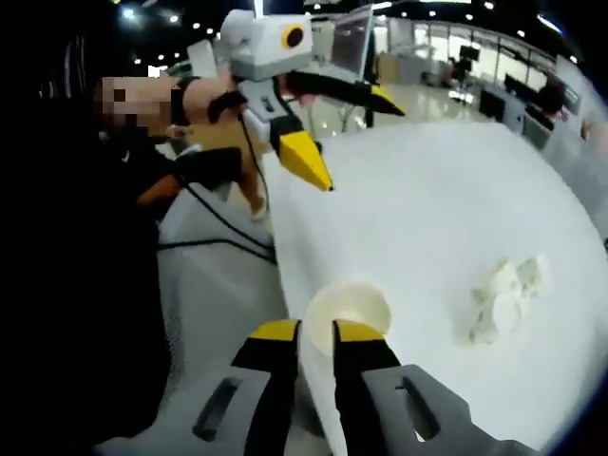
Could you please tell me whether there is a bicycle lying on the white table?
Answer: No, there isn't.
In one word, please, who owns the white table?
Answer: Unknown
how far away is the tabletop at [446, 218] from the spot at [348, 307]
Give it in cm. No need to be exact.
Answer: Approx. 27 centimeters
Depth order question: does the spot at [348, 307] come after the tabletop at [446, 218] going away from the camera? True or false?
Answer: False
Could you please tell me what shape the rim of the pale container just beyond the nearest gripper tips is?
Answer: Its rim is round.
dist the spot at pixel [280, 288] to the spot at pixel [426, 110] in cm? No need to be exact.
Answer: Approx. 364 centimeters
